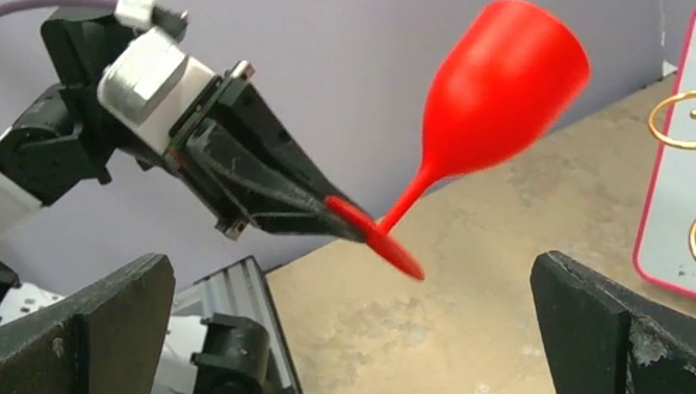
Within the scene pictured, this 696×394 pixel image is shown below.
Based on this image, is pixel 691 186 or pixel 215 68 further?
pixel 215 68

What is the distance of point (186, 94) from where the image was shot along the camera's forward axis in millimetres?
350

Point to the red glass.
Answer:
[495, 85]

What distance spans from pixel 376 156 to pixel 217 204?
1.750 ft

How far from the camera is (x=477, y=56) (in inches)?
14.01

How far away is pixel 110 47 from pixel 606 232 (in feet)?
1.997

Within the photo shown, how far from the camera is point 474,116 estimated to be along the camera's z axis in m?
0.355

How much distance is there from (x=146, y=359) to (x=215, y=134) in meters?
0.234

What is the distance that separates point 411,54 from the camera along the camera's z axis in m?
0.844

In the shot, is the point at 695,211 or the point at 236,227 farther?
the point at 695,211

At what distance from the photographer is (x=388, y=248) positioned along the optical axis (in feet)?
1.214

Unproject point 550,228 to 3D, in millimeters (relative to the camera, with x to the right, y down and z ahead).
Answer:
(262, 41, 785)

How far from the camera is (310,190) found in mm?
379

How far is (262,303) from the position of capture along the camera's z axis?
84.4cm

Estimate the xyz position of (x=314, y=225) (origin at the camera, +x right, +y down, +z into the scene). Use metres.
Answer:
(-0.021, 0.018, 0.391)

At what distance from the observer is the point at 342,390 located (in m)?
0.699

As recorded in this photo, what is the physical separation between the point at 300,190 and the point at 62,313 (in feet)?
0.901

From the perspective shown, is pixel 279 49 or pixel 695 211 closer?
pixel 695 211
